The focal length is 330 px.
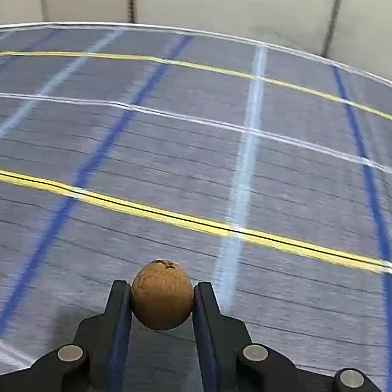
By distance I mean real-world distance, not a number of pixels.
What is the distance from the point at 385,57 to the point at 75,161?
2.426 ft

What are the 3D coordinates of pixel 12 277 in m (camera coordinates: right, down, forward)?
(-0.100, 0.045, 0.153)

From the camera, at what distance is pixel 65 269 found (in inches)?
6.37

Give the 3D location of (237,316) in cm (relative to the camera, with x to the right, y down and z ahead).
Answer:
(2.2, 6.0, 15.4)

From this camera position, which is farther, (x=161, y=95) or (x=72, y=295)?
(x=161, y=95)

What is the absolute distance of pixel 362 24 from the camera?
0.602m

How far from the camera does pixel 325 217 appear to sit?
8.06 inches

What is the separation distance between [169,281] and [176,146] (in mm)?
148

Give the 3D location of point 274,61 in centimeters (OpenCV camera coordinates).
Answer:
(10.2, -17.0, 37.9)

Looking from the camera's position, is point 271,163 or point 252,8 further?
point 252,8

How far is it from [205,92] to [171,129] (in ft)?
0.238

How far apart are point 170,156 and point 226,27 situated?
24.90 inches

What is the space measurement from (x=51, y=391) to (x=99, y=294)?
99 millimetres

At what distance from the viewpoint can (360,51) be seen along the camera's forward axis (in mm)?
649

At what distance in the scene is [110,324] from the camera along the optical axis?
0.087 metres

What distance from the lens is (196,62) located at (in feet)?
1.157

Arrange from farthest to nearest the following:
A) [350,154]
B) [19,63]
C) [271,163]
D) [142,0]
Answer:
[142,0], [19,63], [350,154], [271,163]

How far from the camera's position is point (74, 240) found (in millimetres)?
175

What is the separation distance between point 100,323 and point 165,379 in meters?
0.063

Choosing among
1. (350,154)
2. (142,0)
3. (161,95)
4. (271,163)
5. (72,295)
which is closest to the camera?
(72,295)

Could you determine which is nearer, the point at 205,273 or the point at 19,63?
the point at 205,273

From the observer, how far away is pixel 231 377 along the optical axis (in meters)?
0.072

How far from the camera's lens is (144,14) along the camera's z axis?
2.422 feet
